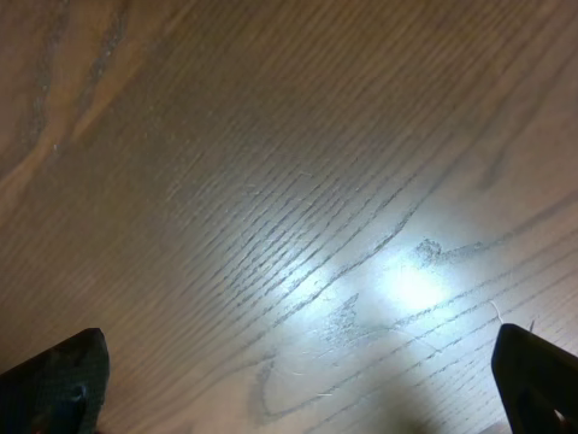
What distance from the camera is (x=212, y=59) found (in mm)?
198

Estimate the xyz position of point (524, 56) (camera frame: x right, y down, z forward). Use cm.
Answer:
(12.2, -8.3, 19.7)

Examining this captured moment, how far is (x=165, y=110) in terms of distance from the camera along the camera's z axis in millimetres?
207

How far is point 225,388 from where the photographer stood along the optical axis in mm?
279

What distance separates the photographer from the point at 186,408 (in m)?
0.29

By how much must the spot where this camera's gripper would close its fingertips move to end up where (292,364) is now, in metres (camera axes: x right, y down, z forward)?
(0.000, 0.068, 0.176)

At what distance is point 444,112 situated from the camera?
20.8 cm

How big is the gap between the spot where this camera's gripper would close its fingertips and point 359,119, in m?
0.15

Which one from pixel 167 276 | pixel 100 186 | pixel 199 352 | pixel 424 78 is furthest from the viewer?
pixel 199 352

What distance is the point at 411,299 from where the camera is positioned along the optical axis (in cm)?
25.2

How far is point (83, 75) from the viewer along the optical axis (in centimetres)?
20.1

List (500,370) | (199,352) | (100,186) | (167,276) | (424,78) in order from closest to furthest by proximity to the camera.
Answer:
(500,370), (424,78), (100,186), (167,276), (199,352)

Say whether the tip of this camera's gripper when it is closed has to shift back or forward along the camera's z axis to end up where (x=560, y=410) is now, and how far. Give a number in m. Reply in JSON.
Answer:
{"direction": "back", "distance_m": 0.025}

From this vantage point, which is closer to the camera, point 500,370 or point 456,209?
point 500,370

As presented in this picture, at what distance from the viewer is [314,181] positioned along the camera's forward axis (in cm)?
22.2

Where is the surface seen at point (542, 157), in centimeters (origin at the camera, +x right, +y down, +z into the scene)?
(14.4, -3.4, 21.7)

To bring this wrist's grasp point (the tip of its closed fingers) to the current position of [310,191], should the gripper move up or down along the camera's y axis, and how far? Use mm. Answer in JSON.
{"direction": "up", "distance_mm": 49}

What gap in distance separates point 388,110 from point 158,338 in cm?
20.4

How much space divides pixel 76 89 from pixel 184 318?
14.9 cm

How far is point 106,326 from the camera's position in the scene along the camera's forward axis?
259mm

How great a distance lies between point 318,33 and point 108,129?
0.398ft

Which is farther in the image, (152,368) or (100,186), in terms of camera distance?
(152,368)

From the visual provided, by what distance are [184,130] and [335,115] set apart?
0.08 meters

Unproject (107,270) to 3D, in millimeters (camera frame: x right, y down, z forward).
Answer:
(-112, 33, 243)

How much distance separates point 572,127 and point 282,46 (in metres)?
0.17

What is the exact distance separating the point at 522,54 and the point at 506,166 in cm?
5.9

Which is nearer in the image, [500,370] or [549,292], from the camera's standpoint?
[500,370]
